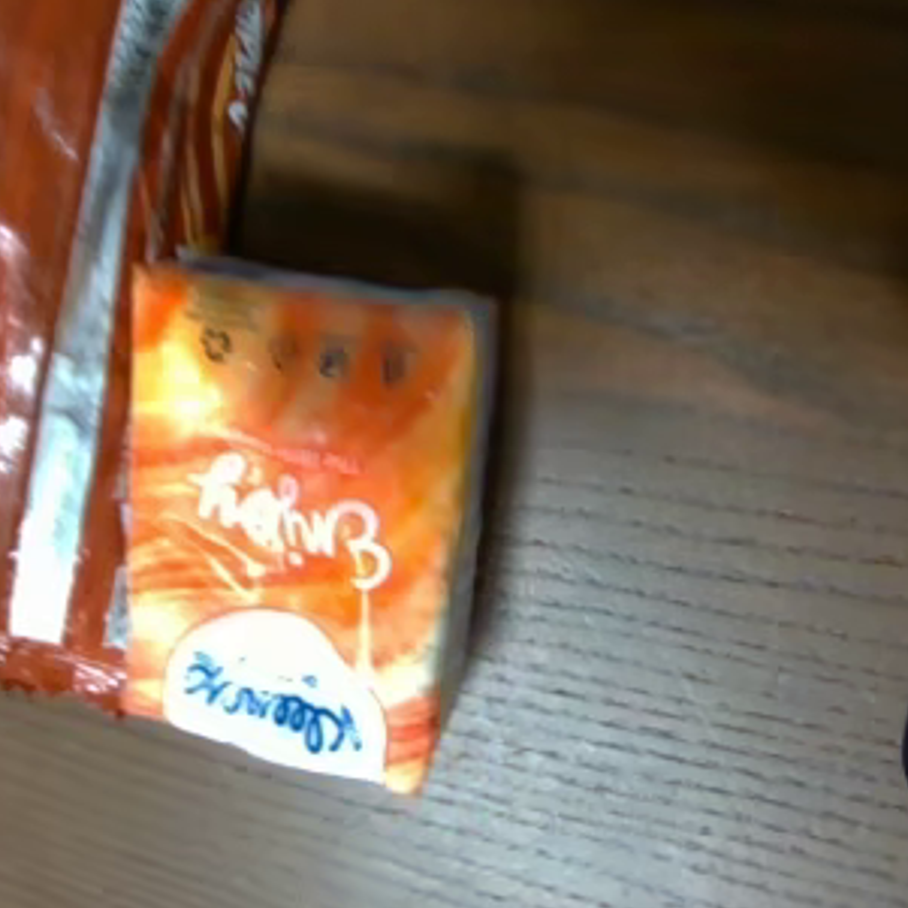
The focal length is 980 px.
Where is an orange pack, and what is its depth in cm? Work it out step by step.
Pixel: (303, 535)
Opposite edges: (263, 754), (321, 281)
Size in the image = √((321 - 263)² + (754 - 281)²) = 477 px
Actual size ≈ 7.2 cm
Distance from the camera = focal length · actual size / size in the image = 980 · 7.2 / 477 = 14.8 cm
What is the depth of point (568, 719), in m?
0.163
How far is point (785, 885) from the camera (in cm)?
15.5
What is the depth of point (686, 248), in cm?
14.4
